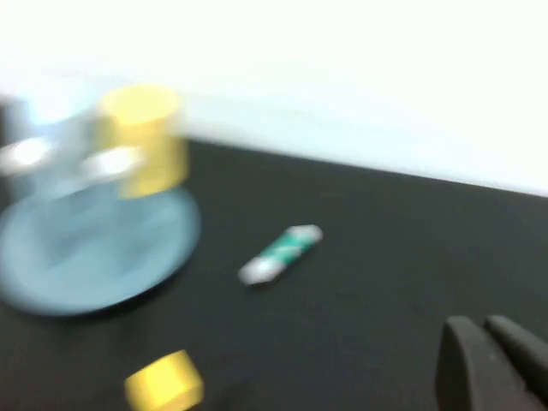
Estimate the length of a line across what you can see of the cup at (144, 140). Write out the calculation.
Physical span ≈ 10.3 cm
Edge pixels: (136, 84), (152, 195)
Apparent span = √((152 − 136)² + (195 − 84)²) = 112 px
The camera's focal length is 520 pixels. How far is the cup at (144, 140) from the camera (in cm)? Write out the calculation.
Distance = focal length × physical span ÷ apparent span = 520 × 10.3 ÷ 112 = 47.8 cm
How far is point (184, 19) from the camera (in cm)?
56.0
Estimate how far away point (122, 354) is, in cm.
44.8
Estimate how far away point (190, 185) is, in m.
0.599
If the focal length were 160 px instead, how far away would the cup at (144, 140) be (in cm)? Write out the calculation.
Distance = focal length × physical span ÷ apparent span = 160 × 10.3 ÷ 112 = 14.7 cm
